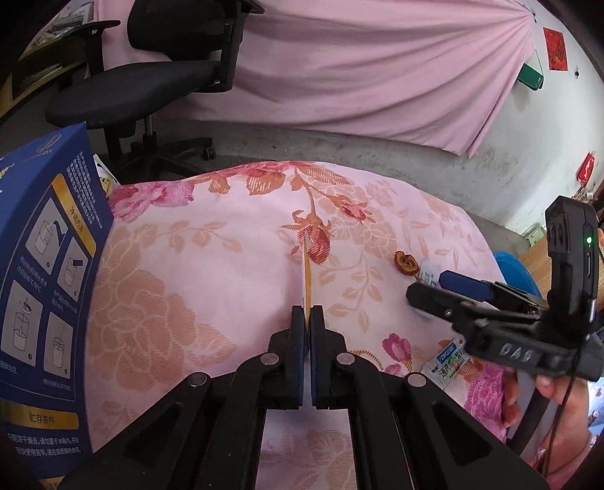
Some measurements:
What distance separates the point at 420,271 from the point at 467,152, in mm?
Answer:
approx. 1201 millimetres
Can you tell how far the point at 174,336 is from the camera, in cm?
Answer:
approx. 8.9 centimetres
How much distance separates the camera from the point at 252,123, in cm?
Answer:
approx. 79.4 centimetres
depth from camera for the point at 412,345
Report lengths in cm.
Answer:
approx. 12.4 centimetres
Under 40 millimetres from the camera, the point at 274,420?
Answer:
nope
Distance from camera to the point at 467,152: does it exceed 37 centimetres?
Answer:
yep
